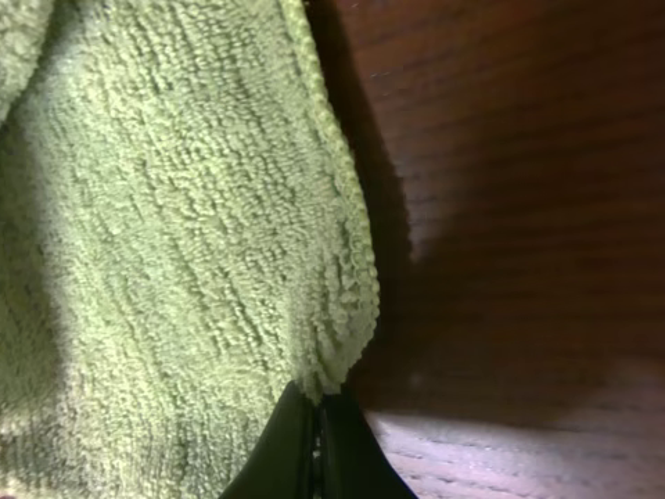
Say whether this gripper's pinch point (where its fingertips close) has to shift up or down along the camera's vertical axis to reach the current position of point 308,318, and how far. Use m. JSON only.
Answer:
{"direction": "up", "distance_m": 0.020}

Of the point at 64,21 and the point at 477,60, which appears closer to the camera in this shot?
the point at 477,60

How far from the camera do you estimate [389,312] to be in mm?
90

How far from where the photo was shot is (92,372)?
0.124m

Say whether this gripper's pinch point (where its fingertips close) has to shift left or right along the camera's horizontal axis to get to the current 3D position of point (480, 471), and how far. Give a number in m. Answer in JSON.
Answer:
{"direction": "right", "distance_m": 0.035}

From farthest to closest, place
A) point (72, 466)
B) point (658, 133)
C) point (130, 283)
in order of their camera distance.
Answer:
1. point (72, 466)
2. point (130, 283)
3. point (658, 133)

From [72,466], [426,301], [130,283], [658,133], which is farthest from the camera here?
[72,466]

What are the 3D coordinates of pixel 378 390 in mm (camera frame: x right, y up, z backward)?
(10, -30, -97)

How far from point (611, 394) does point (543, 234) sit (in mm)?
30

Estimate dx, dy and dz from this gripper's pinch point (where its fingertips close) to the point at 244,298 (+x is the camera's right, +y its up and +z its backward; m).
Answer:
(-0.015, 0.024, -0.004)

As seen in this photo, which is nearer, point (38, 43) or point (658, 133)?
point (658, 133)

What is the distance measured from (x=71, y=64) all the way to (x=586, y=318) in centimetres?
11.5

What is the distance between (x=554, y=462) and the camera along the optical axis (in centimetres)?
8.6

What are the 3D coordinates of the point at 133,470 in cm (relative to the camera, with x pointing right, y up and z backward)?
(-5.8, -6.4, -12.7)

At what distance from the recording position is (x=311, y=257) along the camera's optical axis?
0.091 m

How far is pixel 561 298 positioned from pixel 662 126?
2.9 centimetres

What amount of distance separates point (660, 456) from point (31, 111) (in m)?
0.148

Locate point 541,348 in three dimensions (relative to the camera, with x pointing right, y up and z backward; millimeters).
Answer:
(37, -18, -81)

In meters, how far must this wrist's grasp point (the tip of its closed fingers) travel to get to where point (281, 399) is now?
0.013

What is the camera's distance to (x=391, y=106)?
7.9 centimetres

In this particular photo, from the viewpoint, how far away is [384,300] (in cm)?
9.0

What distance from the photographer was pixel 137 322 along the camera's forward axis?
0.367ft

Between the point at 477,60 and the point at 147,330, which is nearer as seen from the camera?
the point at 477,60

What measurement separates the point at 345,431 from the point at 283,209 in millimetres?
44

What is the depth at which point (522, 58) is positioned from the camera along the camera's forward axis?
0.069m

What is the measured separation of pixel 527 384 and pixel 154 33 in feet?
0.325

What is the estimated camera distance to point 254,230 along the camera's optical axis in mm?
94
